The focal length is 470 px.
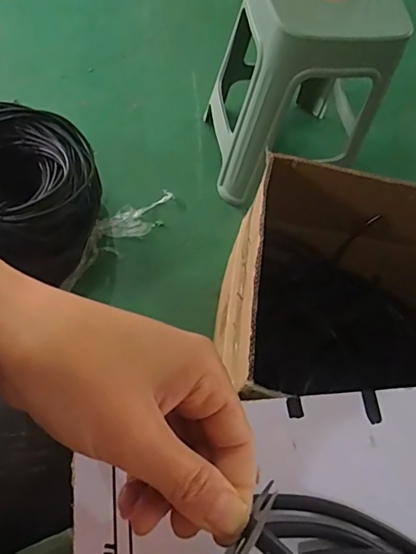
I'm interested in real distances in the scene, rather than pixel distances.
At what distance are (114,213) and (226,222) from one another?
0.28 metres

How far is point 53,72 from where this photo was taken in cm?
136.6

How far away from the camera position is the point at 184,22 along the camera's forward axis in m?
1.50

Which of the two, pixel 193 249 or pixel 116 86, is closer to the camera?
pixel 193 249

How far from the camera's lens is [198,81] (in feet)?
4.67

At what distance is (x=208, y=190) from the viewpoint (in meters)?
1.22

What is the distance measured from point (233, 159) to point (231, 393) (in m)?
0.97

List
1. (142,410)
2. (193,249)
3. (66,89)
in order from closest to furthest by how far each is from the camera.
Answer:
(142,410), (193,249), (66,89)

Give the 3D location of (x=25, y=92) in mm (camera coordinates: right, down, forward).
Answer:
(-522, -526, 1324)

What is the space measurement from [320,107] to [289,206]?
0.64 meters

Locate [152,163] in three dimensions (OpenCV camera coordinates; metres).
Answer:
(-0.149, -0.303, 1.253)

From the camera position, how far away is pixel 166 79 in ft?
4.63

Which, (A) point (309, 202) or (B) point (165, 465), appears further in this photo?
(A) point (309, 202)

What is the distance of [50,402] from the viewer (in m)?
0.16

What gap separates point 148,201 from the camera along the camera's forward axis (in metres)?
1.21

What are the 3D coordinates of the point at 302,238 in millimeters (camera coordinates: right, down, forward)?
(168, -70, 851)

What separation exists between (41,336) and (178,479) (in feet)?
0.23

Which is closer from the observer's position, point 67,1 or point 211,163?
point 211,163

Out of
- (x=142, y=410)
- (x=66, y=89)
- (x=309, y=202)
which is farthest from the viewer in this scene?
(x=66, y=89)

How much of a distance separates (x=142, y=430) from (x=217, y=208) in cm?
106.5

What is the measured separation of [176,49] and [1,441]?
4.472ft

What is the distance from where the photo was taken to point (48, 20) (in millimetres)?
1417

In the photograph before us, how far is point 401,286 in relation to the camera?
0.91m
